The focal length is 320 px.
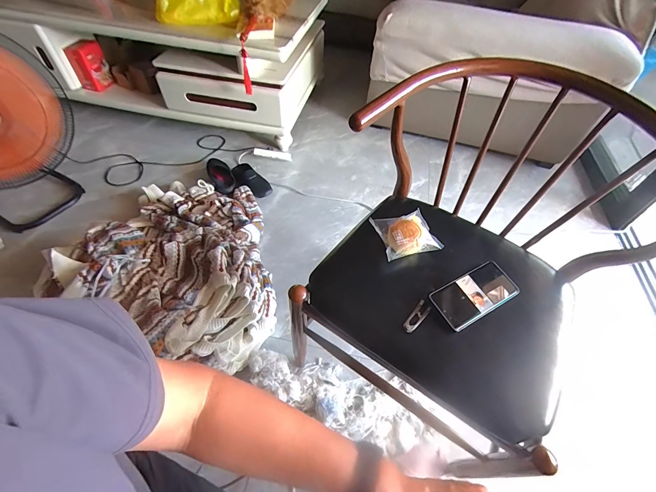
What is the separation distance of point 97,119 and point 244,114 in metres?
0.598

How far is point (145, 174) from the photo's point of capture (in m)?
1.263

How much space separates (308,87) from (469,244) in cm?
122.9

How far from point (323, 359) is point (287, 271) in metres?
0.313

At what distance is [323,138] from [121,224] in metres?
0.948

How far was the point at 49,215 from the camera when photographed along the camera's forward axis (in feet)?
3.603

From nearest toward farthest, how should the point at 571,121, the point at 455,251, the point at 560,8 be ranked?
the point at 455,251 → the point at 571,121 → the point at 560,8

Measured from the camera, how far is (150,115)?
128.2 centimetres

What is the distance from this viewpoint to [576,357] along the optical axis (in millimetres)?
816

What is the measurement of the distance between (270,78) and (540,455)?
136.3cm

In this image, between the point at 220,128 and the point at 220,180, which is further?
the point at 220,128

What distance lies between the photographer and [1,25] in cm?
122.4

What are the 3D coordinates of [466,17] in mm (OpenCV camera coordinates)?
(495, -818, 1136)

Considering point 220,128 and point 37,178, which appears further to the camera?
point 220,128

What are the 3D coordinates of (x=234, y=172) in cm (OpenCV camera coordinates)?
(-37.8, -29.7, 127.5)

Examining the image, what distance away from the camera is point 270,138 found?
138.3 centimetres

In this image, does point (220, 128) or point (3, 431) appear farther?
point (220, 128)

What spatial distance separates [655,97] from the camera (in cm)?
154.4

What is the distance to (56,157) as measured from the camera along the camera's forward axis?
3.664ft

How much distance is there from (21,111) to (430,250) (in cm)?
113.0

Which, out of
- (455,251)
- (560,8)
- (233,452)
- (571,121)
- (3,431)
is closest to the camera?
(3,431)

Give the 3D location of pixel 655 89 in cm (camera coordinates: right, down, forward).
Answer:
(160.9, -77.0, 155.7)

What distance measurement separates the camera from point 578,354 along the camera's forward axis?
817mm
